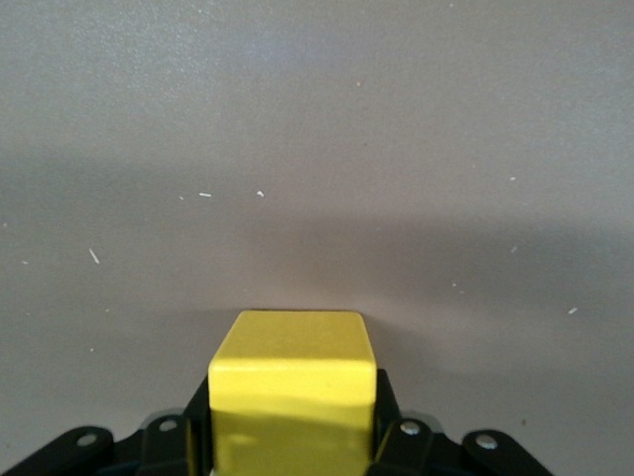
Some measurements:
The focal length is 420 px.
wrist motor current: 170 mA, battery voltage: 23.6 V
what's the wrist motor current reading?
the wrist motor current is 170 mA.
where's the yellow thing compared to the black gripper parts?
it's in between them, with a black part on either side.
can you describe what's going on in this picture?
a yellow block-shaped object sits between two black gripper fingers at the bottom of the view. behind it is a plain grey surface with a few small white flecks scattered around. there's some soft shadow across the middle.
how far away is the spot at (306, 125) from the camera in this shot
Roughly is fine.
15cm
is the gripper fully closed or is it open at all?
it's partly open, with its two black sides held apart.
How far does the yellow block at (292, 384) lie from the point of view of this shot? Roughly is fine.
12cm
